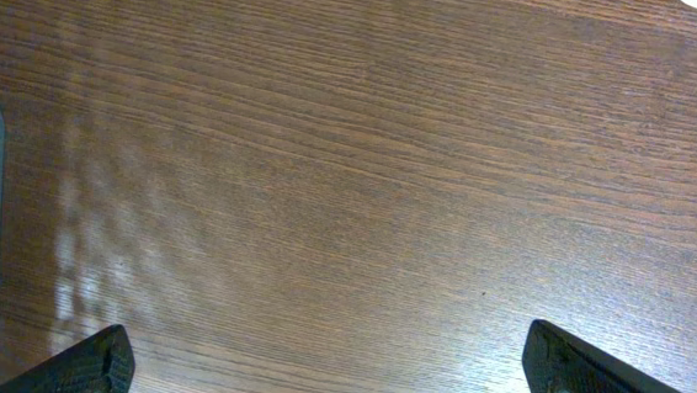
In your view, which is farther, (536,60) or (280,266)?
(280,266)

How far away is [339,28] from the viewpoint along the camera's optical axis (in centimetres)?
22.8

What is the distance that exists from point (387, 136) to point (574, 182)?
4.29 inches

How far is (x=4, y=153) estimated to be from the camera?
26.0 centimetres

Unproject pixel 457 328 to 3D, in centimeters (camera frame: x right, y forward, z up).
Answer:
(6.8, 25.2, -8.3)

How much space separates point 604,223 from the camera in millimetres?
233

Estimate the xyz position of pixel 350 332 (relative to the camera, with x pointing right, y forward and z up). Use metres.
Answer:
(0.001, 0.259, -0.088)

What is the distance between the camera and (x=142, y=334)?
27.4cm

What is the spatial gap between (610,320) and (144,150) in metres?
0.31

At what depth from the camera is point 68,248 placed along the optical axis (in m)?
0.27

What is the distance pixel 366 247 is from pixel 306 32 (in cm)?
13.1

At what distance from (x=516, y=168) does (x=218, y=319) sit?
212 mm

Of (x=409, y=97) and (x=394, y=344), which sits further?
(x=394, y=344)

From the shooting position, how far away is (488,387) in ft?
0.84

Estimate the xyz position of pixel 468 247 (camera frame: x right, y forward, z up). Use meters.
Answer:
(0.072, 0.242, -0.030)

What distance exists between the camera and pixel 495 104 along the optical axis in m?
0.23

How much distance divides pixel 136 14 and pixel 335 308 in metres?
0.22

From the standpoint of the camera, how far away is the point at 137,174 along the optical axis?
0.25 meters

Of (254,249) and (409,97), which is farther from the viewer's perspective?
(254,249)

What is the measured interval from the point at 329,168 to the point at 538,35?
135mm

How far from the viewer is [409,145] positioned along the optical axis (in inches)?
9.28
